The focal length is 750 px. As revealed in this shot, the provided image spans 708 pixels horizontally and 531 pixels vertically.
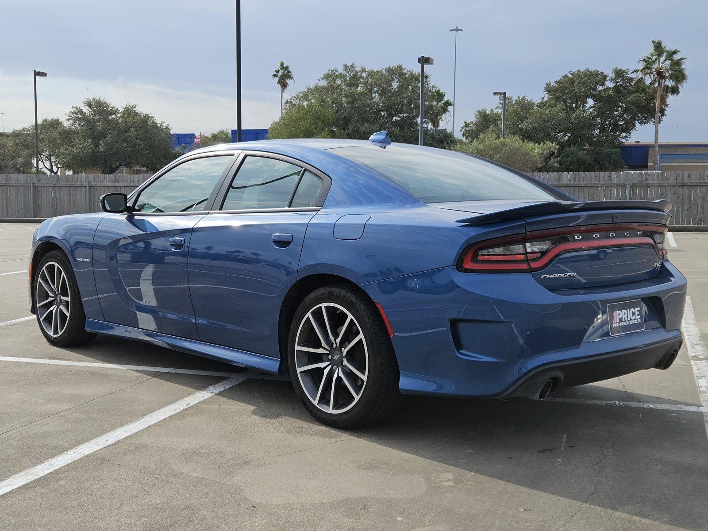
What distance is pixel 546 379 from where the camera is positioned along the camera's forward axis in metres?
3.38

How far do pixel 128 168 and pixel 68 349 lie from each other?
6532 cm

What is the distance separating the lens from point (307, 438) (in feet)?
12.7

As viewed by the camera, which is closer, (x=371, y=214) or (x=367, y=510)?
(x=367, y=510)

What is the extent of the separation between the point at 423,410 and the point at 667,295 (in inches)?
58.6

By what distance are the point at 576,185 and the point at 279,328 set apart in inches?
843

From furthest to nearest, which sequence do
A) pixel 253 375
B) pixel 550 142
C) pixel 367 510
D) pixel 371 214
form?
pixel 550 142 → pixel 253 375 → pixel 371 214 → pixel 367 510

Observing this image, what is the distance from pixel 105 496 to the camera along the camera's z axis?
313 cm

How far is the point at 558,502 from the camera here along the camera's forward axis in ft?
10.0

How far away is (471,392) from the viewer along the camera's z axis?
11.3 ft

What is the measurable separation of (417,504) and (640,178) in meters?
22.4

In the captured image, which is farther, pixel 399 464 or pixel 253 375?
pixel 253 375

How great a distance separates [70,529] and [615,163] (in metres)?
62.1

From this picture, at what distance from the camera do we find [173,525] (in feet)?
9.40

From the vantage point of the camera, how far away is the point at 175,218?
492 centimetres

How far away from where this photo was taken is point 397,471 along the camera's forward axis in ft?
11.1

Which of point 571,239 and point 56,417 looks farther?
point 56,417

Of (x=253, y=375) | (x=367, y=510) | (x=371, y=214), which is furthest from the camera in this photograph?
(x=253, y=375)

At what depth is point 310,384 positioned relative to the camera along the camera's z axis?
4113 mm

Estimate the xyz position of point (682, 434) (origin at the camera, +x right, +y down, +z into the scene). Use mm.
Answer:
(1721, 888, 3908)

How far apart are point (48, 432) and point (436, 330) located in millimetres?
2158

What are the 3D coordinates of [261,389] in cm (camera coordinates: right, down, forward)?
(-60, 80, 482)

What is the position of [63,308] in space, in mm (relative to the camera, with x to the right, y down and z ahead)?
(-2313, 340, 5941)
